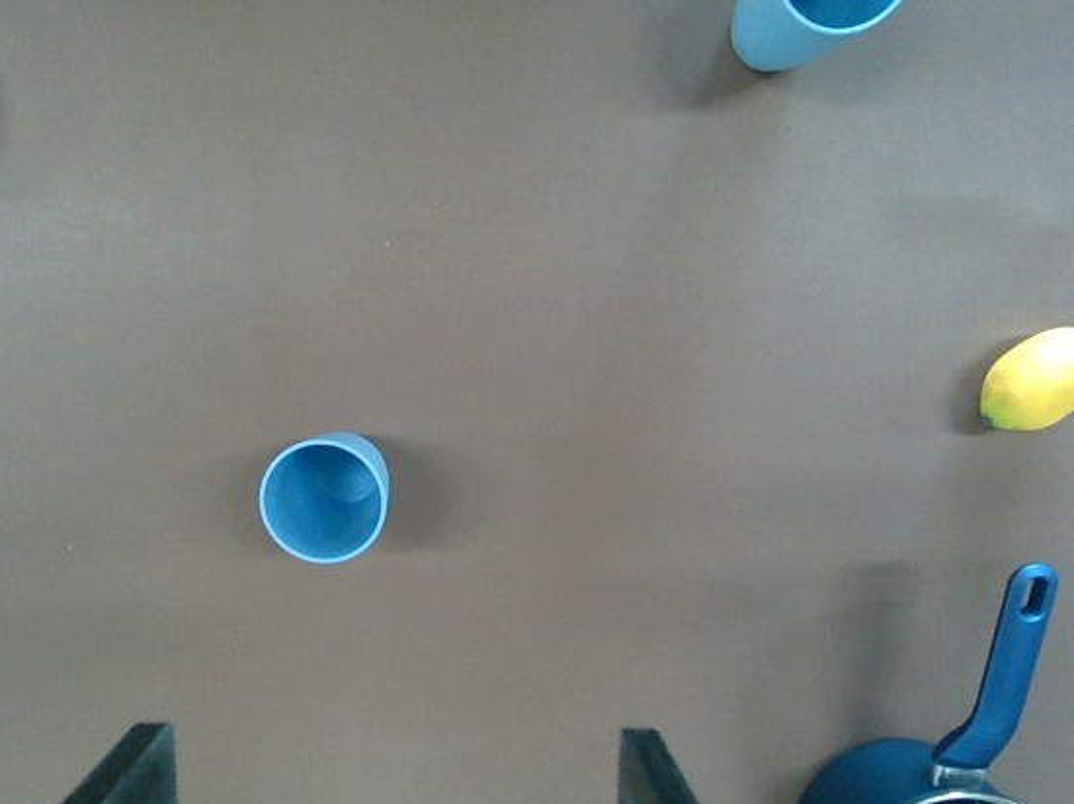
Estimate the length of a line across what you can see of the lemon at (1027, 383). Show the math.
True size ≈ 6.4 cm
Edge pixels: (1027, 338), (1027, 430)
Size in pixels = 430 - 338 = 92 px
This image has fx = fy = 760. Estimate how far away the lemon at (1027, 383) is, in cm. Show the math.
Depth = focal length · true size / size in pixels = 760 · 6.4 / 92 = 52.9 cm
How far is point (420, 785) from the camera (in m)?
0.618
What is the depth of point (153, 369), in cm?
55.3
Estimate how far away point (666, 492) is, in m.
0.567
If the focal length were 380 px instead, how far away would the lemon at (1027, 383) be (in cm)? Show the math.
Depth = focal length · true size / size in pixels = 380 · 6.4 / 92 = 26.4 cm
